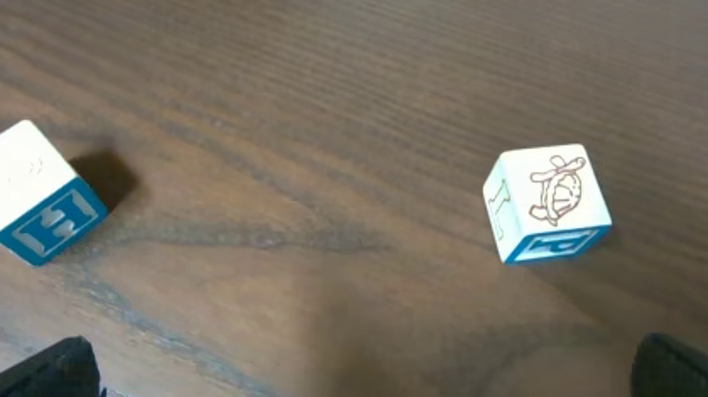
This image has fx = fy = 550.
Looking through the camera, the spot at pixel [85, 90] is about 221 millimeters away.
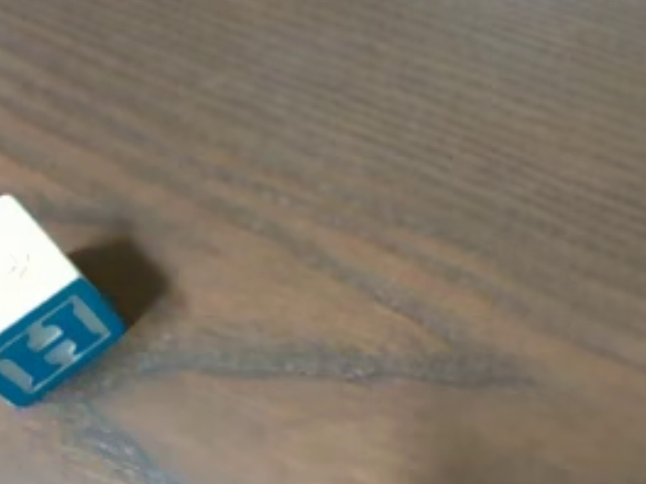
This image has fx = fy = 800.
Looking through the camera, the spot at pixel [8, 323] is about 182 millimeters away.
